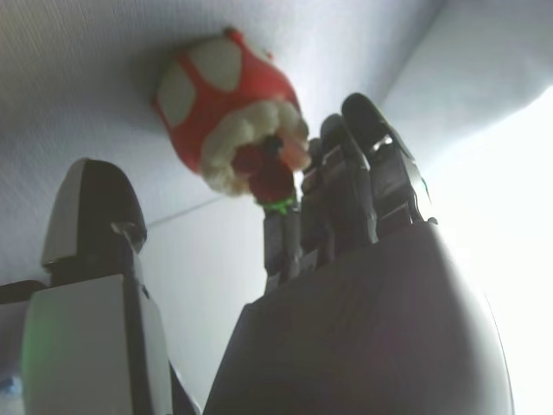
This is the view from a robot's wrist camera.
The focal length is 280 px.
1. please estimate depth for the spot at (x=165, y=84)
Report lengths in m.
0.123 metres
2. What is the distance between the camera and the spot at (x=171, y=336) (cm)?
18.1 centimetres
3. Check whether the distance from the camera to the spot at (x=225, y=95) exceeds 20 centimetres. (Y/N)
N
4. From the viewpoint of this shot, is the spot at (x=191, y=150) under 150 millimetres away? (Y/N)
Y
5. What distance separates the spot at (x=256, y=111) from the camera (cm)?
11.7 centimetres
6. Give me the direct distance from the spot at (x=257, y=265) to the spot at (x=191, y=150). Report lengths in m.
0.121 metres
